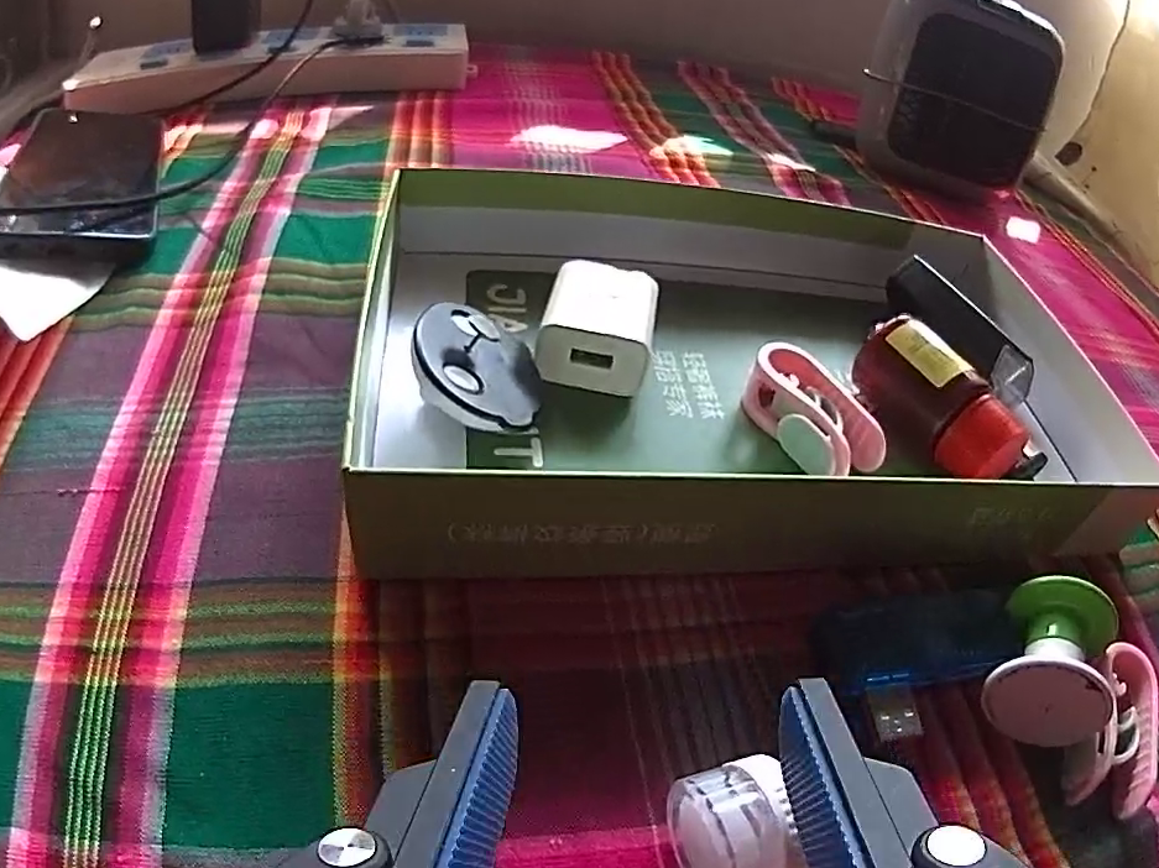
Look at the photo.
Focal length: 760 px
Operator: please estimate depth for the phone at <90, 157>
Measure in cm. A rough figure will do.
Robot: 25 cm
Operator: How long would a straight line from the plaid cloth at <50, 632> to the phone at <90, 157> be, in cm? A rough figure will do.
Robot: 24 cm
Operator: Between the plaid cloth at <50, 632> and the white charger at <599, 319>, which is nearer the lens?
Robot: The plaid cloth
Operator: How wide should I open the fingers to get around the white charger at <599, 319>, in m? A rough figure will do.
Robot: 0.03 m
